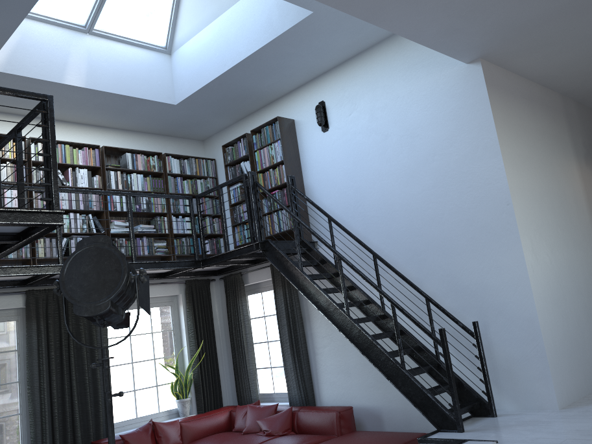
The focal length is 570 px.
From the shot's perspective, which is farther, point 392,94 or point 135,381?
point 135,381

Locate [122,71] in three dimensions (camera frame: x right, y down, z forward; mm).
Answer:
(-2094, -1820, 6930)

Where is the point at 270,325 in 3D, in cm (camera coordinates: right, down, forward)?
(-35, 141, 789)

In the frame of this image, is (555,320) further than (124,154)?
No

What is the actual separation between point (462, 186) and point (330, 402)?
304 centimetres

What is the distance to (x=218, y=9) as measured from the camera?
6.68 metres

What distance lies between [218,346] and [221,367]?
0.98 feet

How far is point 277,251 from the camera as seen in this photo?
633cm

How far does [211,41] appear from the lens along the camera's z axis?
683 centimetres

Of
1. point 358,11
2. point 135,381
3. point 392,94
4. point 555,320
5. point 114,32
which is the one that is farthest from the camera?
point 135,381

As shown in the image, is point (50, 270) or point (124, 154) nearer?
point (50, 270)

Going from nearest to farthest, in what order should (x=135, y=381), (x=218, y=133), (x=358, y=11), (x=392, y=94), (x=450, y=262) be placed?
(x=358, y=11) < (x=450, y=262) < (x=392, y=94) < (x=135, y=381) < (x=218, y=133)

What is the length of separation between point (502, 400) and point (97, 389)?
4480 millimetres

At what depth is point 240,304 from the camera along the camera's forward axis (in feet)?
26.1

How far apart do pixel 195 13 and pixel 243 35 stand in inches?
35.4

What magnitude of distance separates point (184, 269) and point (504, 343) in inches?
159

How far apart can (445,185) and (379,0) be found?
2192mm

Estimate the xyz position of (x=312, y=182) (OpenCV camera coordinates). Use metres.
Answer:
(0.21, -0.49, 7.15)

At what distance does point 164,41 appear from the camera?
733 centimetres

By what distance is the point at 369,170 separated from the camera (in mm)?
6501

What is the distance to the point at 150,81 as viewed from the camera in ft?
23.5

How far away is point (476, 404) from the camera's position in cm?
515

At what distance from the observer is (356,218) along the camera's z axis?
664 cm
